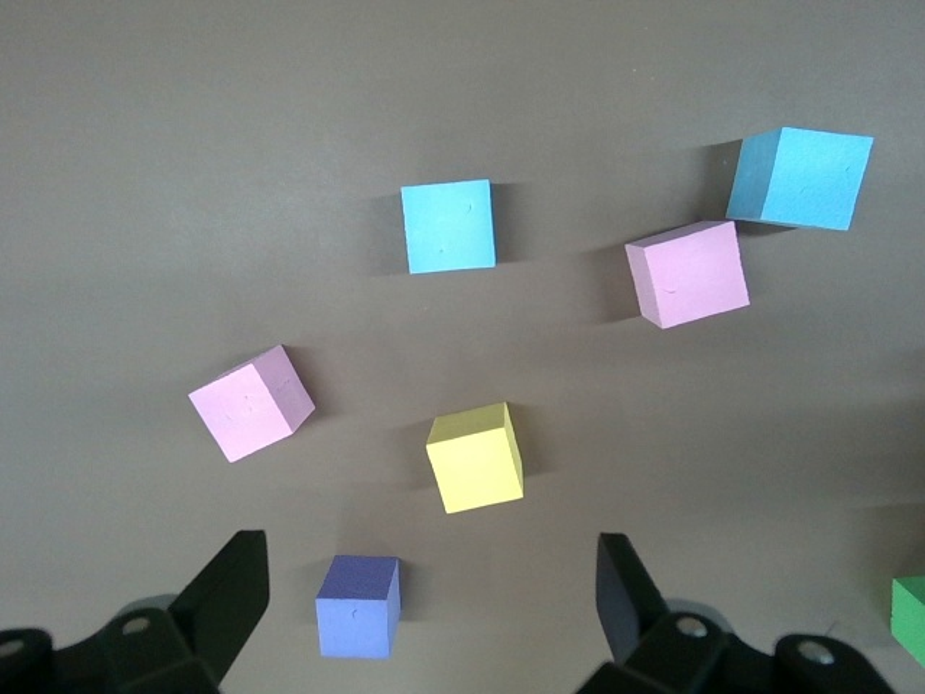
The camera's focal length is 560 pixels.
Relative to the camera, the pink block at <255, 405> sits at a depth of 42.8 centimetres.
The z-distance from the camera to the light blue block at <798, 177> is 36.6 centimetres.
The real-world width of the pink block at <255, 405> is close to 7.8 centimetres.
The yellow cube has a width of 6.6 centimetres.
Judging by eye, the yellow cube is 42.5 centimetres from the camera.
